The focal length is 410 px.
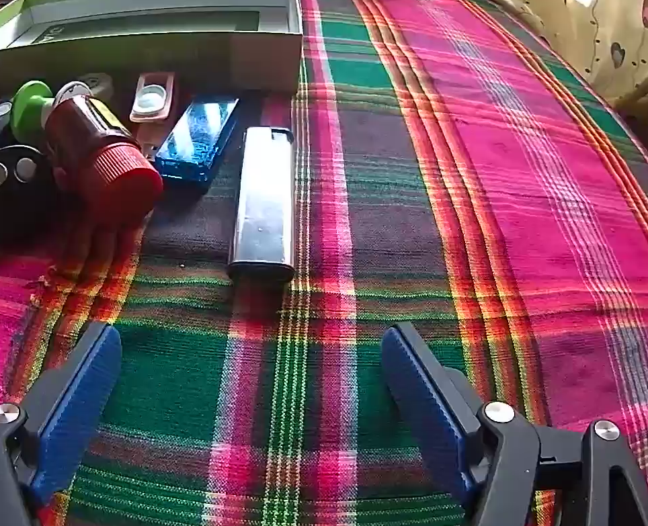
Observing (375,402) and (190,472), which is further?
(375,402)

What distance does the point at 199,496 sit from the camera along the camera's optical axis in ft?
0.306

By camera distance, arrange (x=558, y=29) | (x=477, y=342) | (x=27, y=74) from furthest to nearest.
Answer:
(x=558, y=29) → (x=27, y=74) → (x=477, y=342)

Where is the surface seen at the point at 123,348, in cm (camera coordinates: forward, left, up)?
(11.4, 6.0, -2.8)

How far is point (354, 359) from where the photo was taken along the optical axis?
12.6cm

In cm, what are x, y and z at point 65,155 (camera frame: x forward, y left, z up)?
(13.0, 9.7, 4.0)

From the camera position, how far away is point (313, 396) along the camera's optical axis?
0.116 metres

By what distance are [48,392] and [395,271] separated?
0.117 m

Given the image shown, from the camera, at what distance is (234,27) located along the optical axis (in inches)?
10.24

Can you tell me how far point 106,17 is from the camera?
266 millimetres

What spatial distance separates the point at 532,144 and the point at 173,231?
0.202 meters

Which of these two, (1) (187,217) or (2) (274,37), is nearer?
(1) (187,217)

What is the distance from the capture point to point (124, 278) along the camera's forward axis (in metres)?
0.129

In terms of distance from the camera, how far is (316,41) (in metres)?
0.262

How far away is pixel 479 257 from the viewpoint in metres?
0.157

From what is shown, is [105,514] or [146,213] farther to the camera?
[146,213]

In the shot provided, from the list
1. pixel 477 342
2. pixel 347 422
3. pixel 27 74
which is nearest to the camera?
pixel 347 422

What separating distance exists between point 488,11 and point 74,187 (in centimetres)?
48.6

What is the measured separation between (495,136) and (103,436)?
231 mm

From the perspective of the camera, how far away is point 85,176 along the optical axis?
0.412ft

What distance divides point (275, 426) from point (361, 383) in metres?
0.028

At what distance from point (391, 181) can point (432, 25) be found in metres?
0.237

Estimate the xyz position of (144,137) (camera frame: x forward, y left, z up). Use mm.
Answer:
(170, 81, 57)
